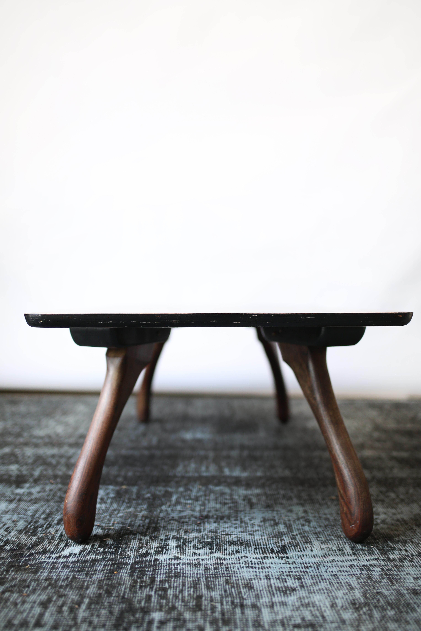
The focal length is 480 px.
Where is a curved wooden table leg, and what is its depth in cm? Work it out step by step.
Position in the image: (101, 438)
Edges: (69, 537), (131, 347)
Size in the image = √((131 − 69)² + (537 − 347)²) = 200 px
Actual size ≈ 31.0 cm
Depth = focal length × actual size / size in the image = 480 × 31.0 / 200 = 74.4 cm
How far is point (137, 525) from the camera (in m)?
0.793
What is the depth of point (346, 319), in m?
0.709
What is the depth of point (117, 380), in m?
0.778
